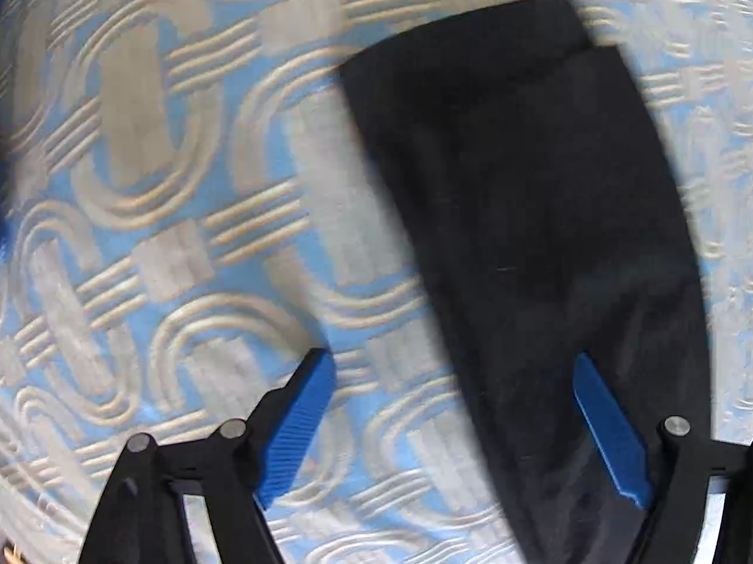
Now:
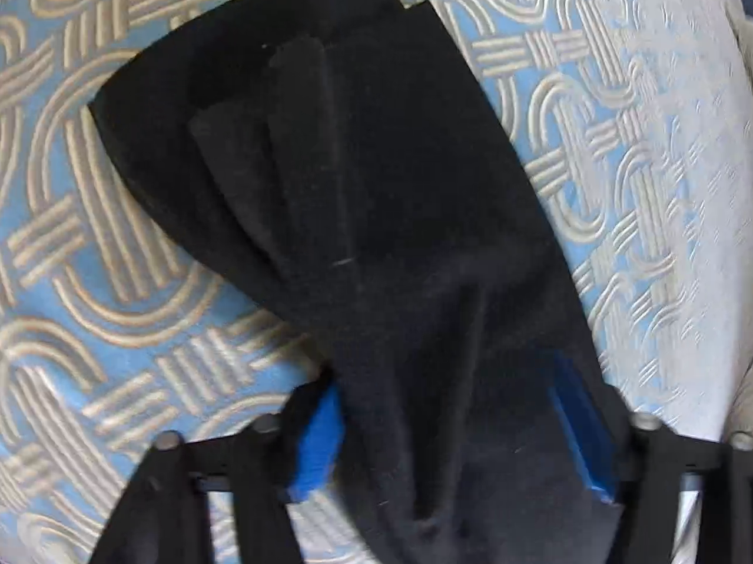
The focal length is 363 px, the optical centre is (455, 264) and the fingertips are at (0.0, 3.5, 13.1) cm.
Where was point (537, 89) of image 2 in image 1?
[687, 120]
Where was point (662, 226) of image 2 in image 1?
out of view
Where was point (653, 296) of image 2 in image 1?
out of view
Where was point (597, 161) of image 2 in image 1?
[728, 186]
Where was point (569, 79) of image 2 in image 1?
[710, 110]
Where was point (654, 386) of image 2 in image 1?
[741, 394]
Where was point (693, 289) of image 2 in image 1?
out of view
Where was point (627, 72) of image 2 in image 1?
out of view
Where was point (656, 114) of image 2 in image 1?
out of view
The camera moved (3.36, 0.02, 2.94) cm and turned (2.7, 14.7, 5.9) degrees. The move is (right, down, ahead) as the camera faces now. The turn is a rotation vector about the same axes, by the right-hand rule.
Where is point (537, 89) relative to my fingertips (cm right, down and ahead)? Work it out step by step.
Match in image 1: (687, 120)
Lens distortion: too large to triangulate
Estimated depth ≈ 13.6 cm
Right of the camera ≈ 3.4 cm
Down from the camera ≈ -7.3 cm
Offset = (right, down, depth) − fingertips = (3.4, -7.3, 13.6) − (0.0, 3.5, 13.1) = (3.4, -10.8, 0.5) cm
Between the fingers? no
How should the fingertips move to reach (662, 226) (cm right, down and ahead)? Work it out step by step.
Match in image 1: out of view, so can't triangulate
Estimated depth ≈ 20.5 cm
Right of the camera ≈ 13.3 cm
Down from the camera ≈ -2.4 cm
Offset = (right, down, depth) − fingertips = (13.3, -2.4, 20.5) − (0.0, 3.5, 13.1) = (13.3, -5.9, 7.4) cm
Between the fingers? no
